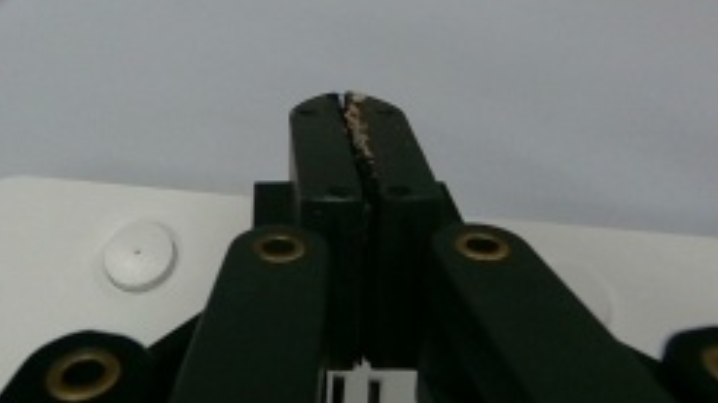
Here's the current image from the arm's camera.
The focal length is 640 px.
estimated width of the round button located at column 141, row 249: 0.6 inches
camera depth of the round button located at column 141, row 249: 5.1 inches
